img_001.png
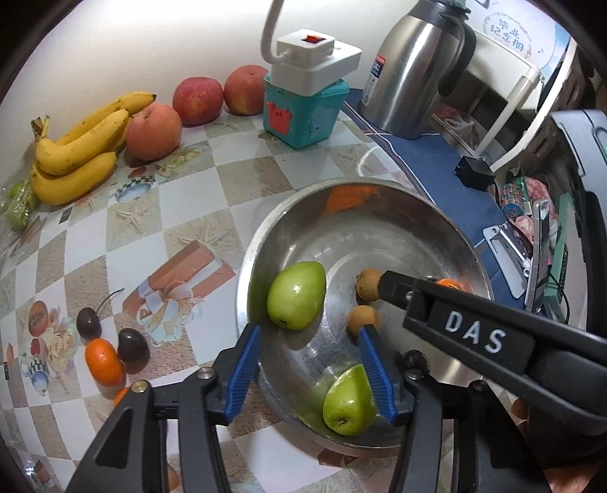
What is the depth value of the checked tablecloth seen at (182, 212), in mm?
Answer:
about 195 millimetres
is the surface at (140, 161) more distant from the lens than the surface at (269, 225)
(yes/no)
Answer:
yes
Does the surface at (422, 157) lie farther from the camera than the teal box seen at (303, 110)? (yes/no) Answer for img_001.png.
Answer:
yes
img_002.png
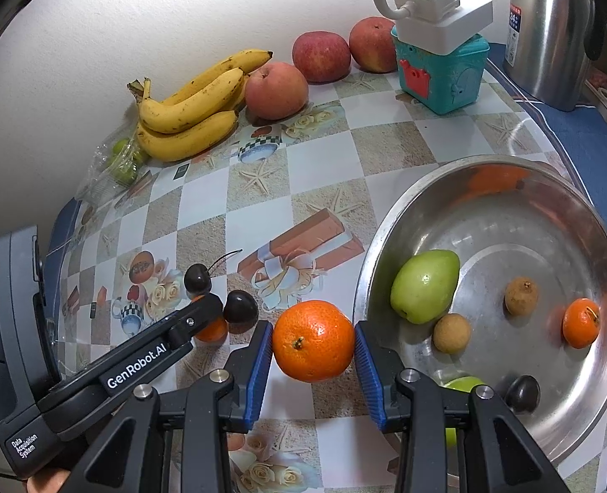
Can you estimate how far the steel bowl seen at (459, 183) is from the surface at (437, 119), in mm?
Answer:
about 103 millimetres
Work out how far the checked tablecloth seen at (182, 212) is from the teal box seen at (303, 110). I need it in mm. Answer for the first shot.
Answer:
about 162 millimetres
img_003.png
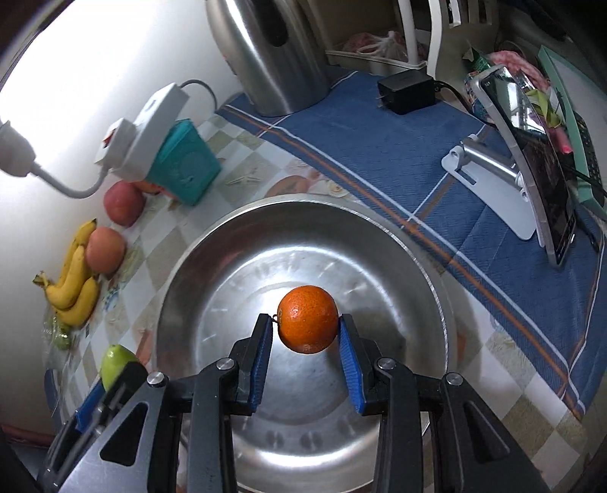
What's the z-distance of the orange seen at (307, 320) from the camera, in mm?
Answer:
about 110 millimetres
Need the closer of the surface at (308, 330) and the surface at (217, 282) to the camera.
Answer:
the surface at (308, 330)
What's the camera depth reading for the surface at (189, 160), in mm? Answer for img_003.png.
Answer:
about 226 millimetres
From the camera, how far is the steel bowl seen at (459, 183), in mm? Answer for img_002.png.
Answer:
about 159 millimetres
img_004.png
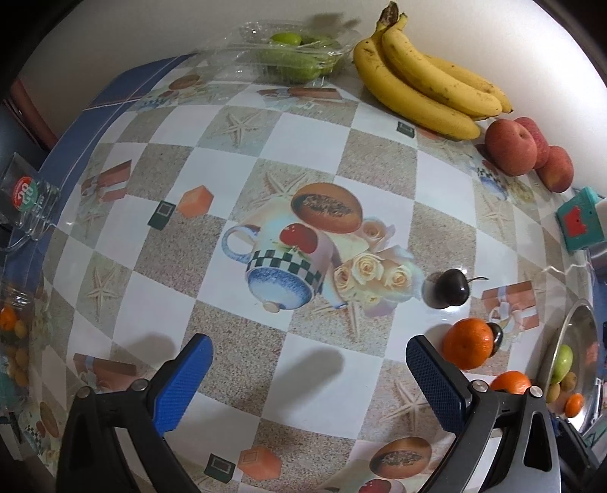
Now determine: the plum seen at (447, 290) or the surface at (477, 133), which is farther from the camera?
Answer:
the surface at (477, 133)
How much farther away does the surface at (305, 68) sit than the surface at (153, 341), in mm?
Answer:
about 52 millimetres
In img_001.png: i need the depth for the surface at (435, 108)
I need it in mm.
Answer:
about 283 millimetres
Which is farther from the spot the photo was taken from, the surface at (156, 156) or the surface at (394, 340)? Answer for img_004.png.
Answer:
the surface at (156, 156)
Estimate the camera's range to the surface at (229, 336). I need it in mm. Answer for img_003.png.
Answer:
about 187 millimetres
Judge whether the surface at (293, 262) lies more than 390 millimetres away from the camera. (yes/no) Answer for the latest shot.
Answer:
no
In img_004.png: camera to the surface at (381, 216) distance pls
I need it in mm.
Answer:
about 168 millimetres
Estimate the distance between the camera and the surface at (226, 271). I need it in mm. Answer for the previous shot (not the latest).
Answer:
about 205 millimetres
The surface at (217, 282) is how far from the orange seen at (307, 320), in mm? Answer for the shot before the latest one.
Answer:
about 125 millimetres
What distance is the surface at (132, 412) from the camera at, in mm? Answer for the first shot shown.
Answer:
about 50 millimetres
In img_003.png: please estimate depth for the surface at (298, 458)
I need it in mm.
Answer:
about 131 millimetres
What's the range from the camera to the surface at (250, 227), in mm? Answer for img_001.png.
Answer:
about 202 millimetres
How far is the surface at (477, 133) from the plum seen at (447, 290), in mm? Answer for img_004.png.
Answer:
about 200 millimetres
